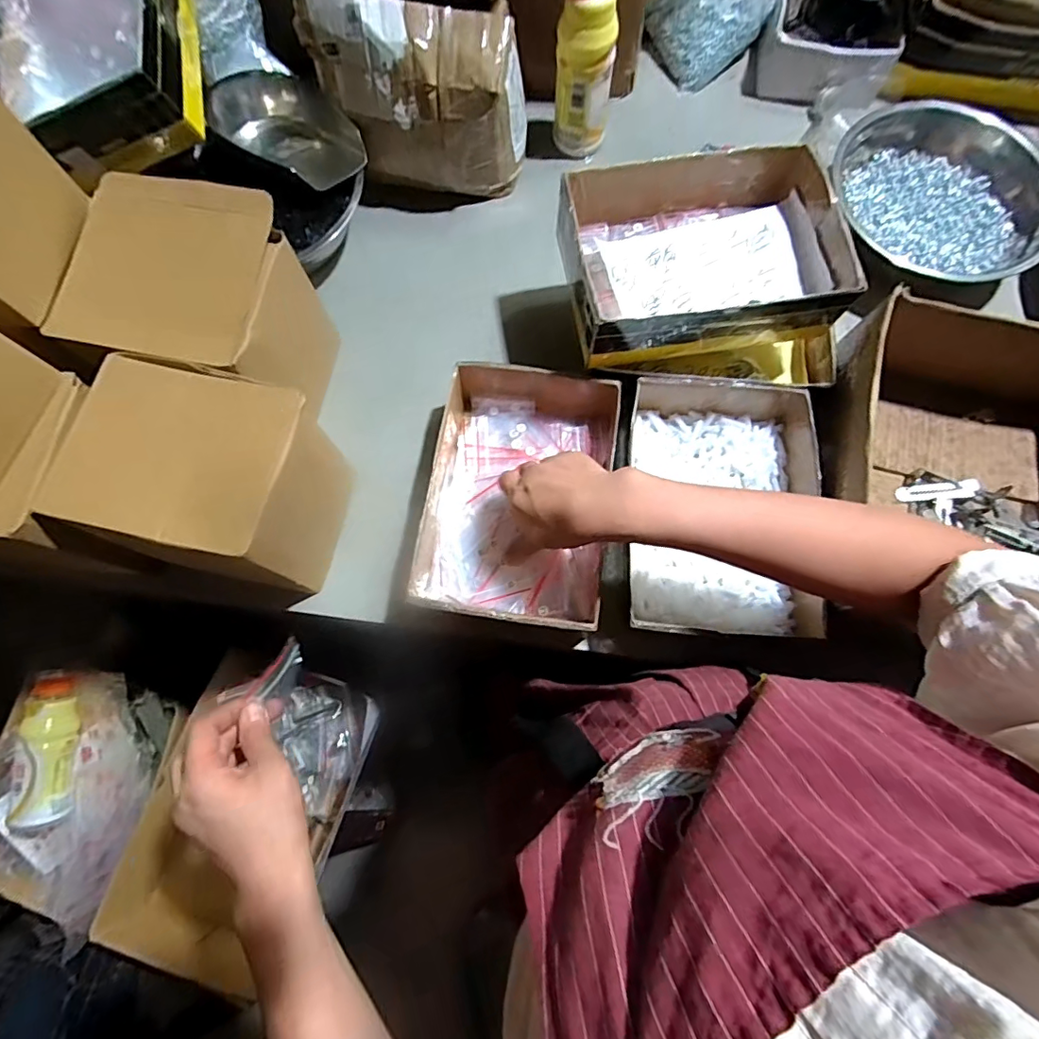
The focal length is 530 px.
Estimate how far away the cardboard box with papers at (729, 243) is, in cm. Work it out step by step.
Endpoints: (564, 274), (844, 219)
Actual size ≈ 28.4 cm
Apparent size = √((844 − 564)² + (274 − 219)²) = 285 px
Depth = focal length × actual size / apparent size = 530 × 28.4 / 285 = 52.8 cm
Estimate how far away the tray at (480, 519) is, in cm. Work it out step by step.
Endpoints: (536, 368), (500, 621)
Actual size ≈ 25.5 cm
Apparent size = √((536 − 500)² + (621 − 368)²) = 256 px
Depth = focal length × actual size / apparent size = 530 × 25.5 / 256 = 52.8 cm
